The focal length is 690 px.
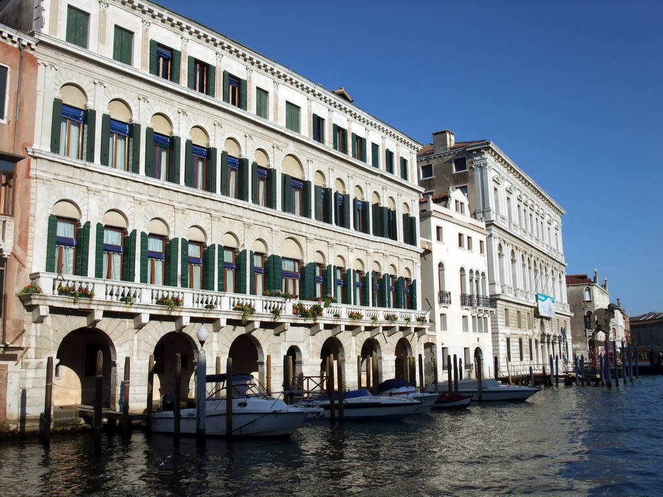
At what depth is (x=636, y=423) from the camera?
2631 centimetres

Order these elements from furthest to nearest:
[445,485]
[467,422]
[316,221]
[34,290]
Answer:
[316,221]
[467,422]
[34,290]
[445,485]

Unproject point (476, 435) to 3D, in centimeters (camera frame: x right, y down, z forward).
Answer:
(492, 633, 2331)

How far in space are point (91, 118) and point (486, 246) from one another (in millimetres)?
34159

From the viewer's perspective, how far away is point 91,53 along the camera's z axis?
23.9 m

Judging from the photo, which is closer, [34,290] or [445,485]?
[445,485]

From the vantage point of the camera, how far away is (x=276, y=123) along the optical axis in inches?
1233

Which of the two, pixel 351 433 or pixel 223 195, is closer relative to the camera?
pixel 351 433

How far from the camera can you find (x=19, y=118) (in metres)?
21.9

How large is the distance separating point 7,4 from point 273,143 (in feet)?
38.6

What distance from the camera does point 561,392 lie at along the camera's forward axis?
43594 millimetres

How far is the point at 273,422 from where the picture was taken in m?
21.5

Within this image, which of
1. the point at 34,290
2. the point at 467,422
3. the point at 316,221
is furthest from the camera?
the point at 316,221

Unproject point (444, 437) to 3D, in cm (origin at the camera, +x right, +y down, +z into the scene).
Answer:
(374, 626, 2277)

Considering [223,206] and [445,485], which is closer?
[445,485]

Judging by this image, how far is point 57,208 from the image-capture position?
22.6 meters

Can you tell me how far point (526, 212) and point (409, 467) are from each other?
48.0 meters

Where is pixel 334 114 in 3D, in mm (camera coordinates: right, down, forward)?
(150, -6864, 35344)

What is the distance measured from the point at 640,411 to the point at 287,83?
21.9 meters

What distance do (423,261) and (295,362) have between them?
14.8 metres

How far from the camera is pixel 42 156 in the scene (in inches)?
869

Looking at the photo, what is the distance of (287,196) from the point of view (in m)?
31.4

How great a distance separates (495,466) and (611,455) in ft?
13.0
